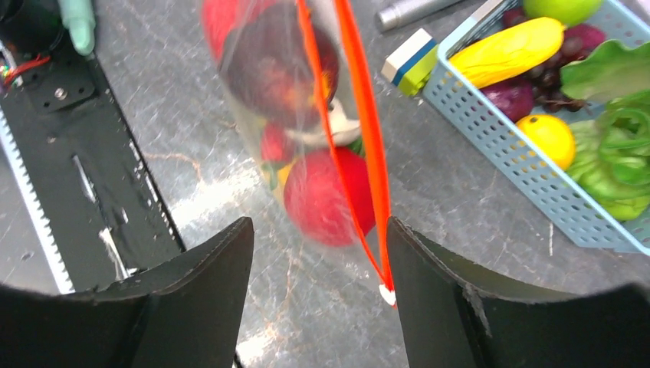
Input: depth of point (128, 150)
Output: Roughly 38.4 centimeters.
Input: Tell me how far into the scene point (635, 241) sits, measured from the camera.
Output: Roughly 31.1 centimeters.
Input: If I drew a straight line from point (467, 182) to point (458, 215), how long would it be?
Output: Roughly 4.4 centimeters.
Input: How far from point (128, 150) is point (506, 144)?
Output: Roughly 42.8 centimeters.
Input: What's the range from the camera to point (467, 182)?
Output: Roughly 40.4 centimeters.
Input: Measure point (465, 37) to point (635, 241), straight line.
Output: Roughly 26.2 centimeters.
Input: Is point (458, 215) out past 31 centimeters from the camera?
Output: Yes.
Input: distance camera point (465, 37)
Output: Roughly 36.3 centimeters.
